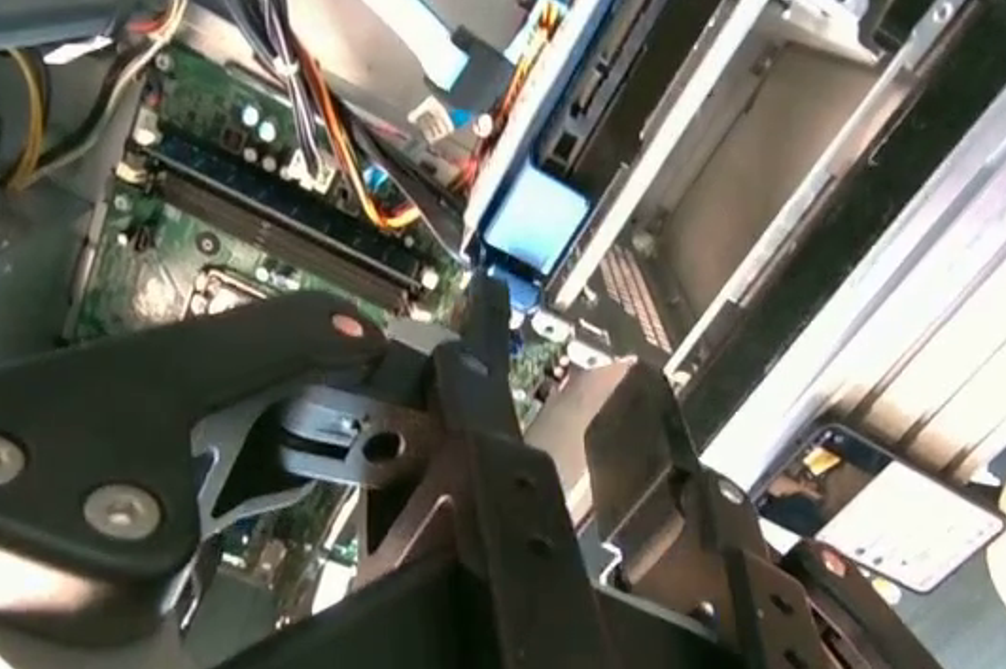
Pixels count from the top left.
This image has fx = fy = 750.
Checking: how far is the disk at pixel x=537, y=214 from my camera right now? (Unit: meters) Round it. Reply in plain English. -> Looking through the camera, the disk at pixel x=537, y=214 is about 0.23 meters away.
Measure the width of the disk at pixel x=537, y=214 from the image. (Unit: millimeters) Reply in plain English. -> The disk at pixel x=537, y=214 is roughly 25 millimeters across.
